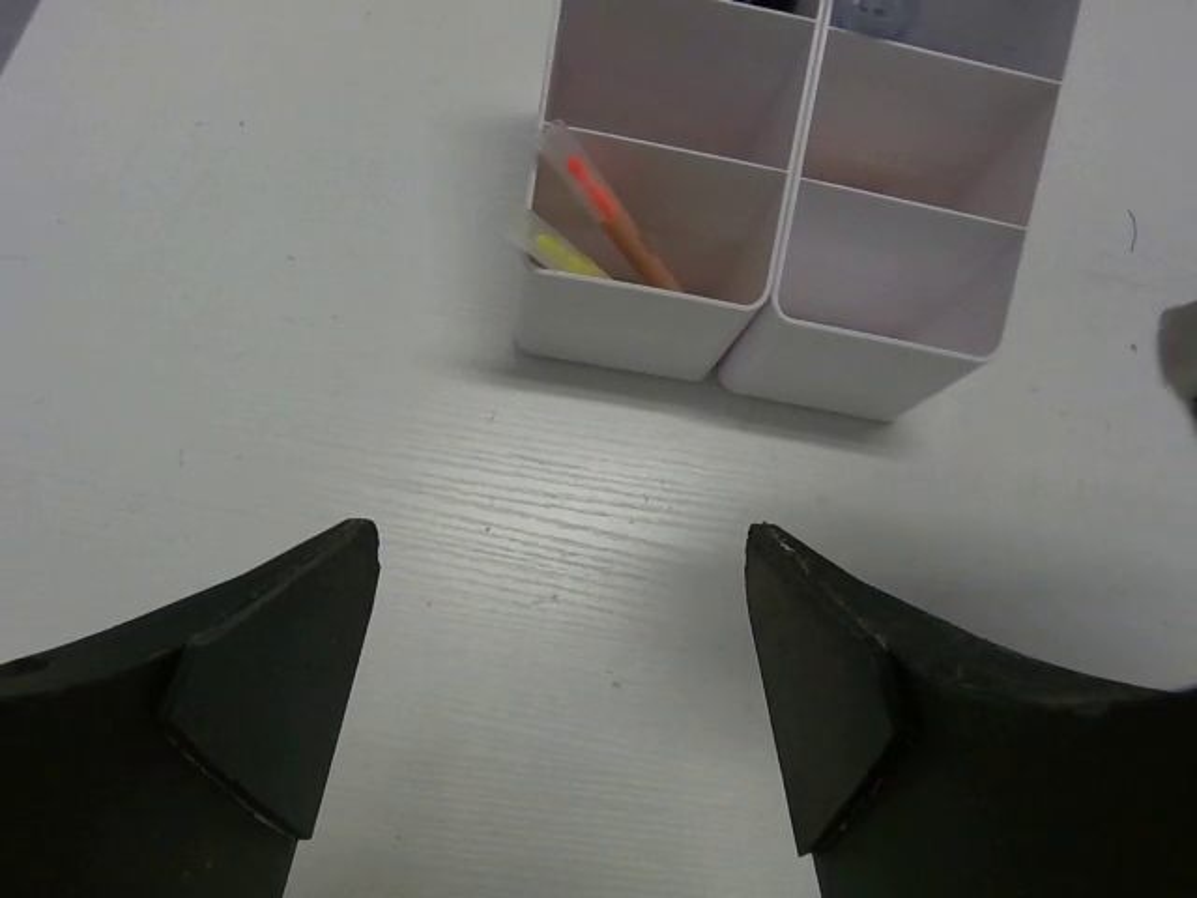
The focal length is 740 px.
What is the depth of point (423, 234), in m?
0.34
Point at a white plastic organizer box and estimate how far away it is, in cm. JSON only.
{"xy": [788, 197], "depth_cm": 27.0}
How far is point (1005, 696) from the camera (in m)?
0.06
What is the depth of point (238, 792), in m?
0.09
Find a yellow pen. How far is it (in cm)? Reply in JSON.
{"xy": [543, 242], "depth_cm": 26.3}
